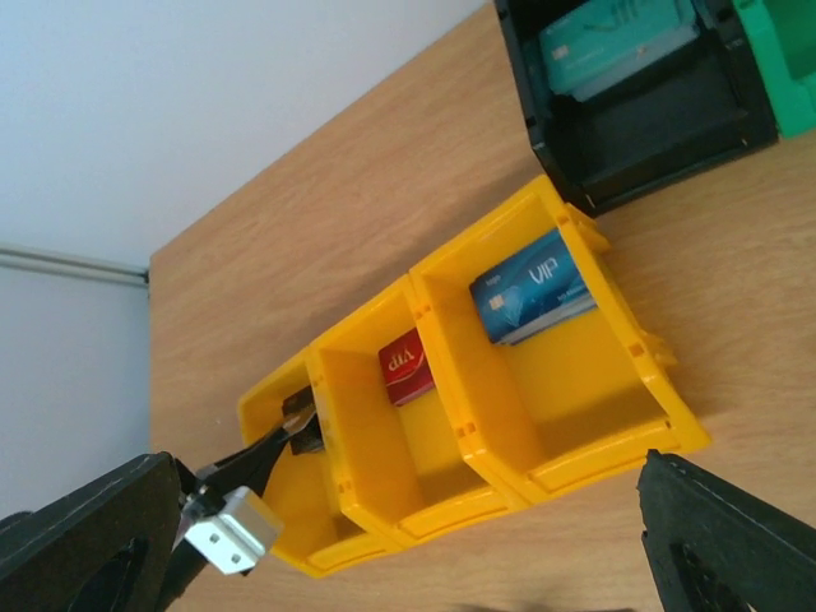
- You're looking through the wrist camera. How would you move to aim straight at the black plastic box near x=695, y=111 (inches)? A rough figure will do. Answer in a sentence.
- Slide 8 inches right and 2 inches up.
- how much further forward from the fingertips to the black plastic box near x=695, y=111
(in inches) A rough figure will do. Tell me briefly.
- 11 inches forward.
- Fingertips to the red card near x=406, y=370, what's the distance (inches)? A rough figure will do. Tell me briefly.
- Roughly 14 inches.
